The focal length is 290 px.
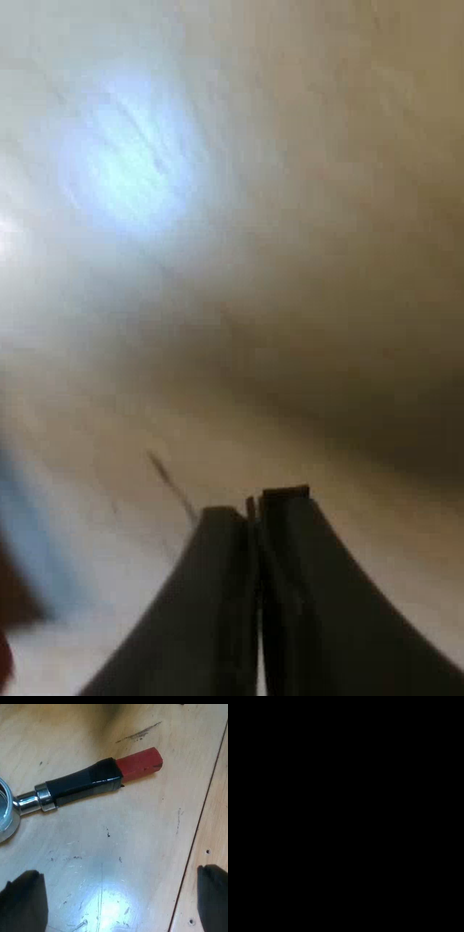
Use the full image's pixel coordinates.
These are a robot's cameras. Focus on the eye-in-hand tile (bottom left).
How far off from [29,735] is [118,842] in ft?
0.501

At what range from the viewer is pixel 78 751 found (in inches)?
12.50

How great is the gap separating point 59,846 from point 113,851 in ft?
0.169

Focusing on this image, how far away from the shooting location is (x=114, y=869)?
0.269 meters

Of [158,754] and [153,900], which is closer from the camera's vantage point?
[153,900]

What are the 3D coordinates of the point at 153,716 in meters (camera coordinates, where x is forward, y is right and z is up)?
(0.351, 0.047, 0.122)

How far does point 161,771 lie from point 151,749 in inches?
1.25

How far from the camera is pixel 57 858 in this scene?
0.876 ft

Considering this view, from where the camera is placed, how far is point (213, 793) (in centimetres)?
31.5

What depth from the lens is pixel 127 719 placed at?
34.4cm

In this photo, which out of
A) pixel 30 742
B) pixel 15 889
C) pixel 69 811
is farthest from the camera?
pixel 30 742

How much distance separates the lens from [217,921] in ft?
0.339

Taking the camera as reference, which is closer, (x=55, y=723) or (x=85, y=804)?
(x=85, y=804)

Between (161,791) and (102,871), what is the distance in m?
0.108

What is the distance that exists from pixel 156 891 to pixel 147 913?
2.2 cm

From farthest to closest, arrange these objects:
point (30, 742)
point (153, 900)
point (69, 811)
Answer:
1. point (30, 742)
2. point (69, 811)
3. point (153, 900)

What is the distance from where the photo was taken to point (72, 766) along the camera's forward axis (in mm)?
309

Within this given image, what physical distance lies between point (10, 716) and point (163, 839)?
8.47 inches

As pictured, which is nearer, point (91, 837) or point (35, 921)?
point (35, 921)

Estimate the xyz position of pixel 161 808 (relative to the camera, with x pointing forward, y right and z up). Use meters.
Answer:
(0.301, 0.049, 0.010)

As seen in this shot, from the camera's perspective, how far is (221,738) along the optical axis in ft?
1.148

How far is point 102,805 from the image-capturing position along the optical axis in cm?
29.5

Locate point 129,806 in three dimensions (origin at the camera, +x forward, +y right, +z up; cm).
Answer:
(29.8, 1.5, 1.2)
